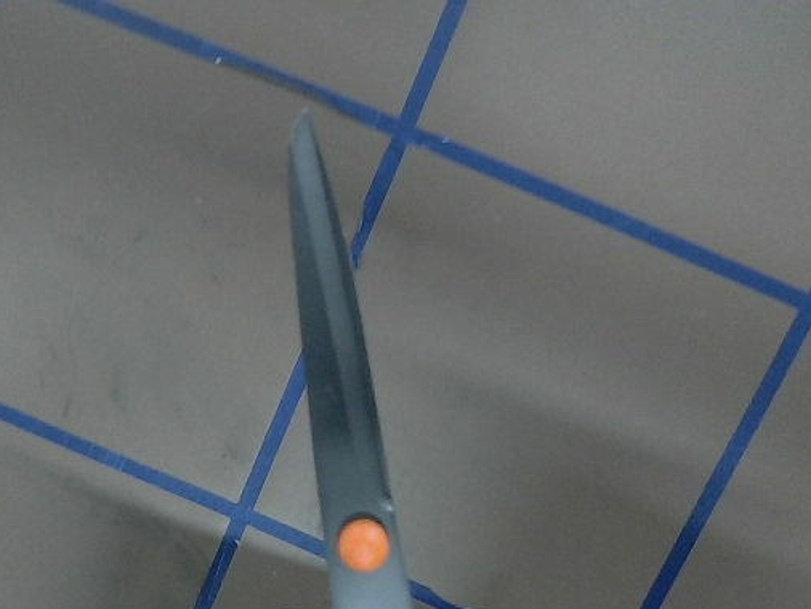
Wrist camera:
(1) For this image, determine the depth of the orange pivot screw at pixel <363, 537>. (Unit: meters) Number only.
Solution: 0.144
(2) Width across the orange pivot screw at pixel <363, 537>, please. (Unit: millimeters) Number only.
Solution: 10
